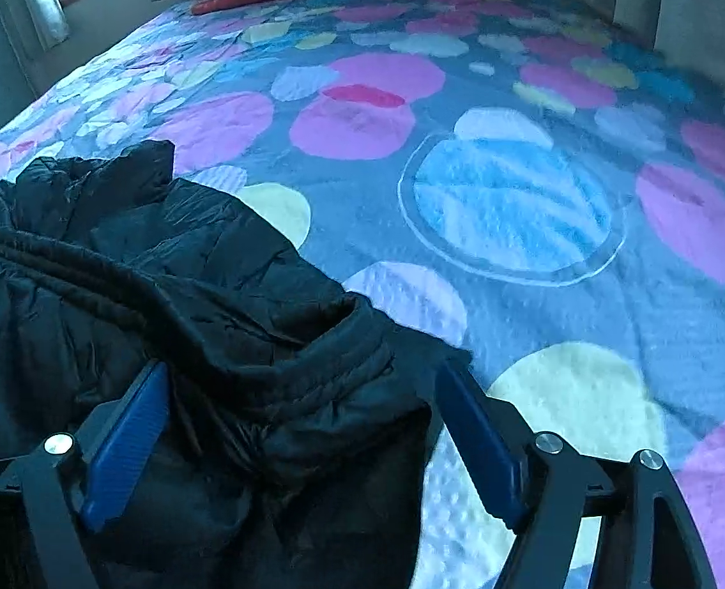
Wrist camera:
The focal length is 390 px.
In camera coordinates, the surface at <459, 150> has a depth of 28 centimeters.
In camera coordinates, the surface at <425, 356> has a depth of 16 centimeters.
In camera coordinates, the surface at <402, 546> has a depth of 13 centimeters.
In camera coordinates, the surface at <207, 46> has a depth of 58 centimeters.
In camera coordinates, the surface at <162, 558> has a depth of 11 centimeters.
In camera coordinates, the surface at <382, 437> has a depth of 15 centimeters.
